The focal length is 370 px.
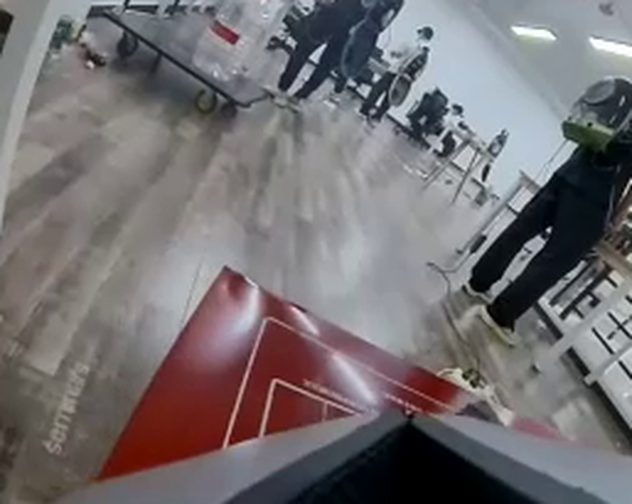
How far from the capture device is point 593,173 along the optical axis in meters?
1.50

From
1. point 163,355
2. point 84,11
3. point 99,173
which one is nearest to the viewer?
point 163,355

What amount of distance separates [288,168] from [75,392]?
5.059 ft

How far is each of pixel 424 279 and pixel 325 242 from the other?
633 mm

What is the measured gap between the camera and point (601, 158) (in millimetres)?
1461

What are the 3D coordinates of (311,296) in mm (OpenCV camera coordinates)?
(-18, 144, 1219)

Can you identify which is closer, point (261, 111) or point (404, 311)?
point (404, 311)

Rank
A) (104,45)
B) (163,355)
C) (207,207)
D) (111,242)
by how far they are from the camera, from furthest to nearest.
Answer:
(104,45), (207,207), (111,242), (163,355)

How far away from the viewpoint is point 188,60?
1782 mm

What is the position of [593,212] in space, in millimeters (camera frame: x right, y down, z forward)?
(1383, -194, 1522)

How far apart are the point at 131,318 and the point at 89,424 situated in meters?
0.25

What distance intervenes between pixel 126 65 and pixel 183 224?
1.20 m

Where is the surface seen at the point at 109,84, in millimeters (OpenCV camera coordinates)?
(-921, -702, 1493)

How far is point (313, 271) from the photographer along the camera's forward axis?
1341 millimetres

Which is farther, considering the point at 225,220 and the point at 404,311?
the point at 404,311

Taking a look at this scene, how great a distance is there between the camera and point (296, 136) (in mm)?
2492

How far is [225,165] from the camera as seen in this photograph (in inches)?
61.77

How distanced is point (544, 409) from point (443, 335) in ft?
2.12

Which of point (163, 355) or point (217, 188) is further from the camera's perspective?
point (217, 188)

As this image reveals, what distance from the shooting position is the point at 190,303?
2.995 ft

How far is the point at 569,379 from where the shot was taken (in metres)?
1.90

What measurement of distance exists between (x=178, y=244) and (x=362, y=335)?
62.7 centimetres

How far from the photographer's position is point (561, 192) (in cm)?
166.3
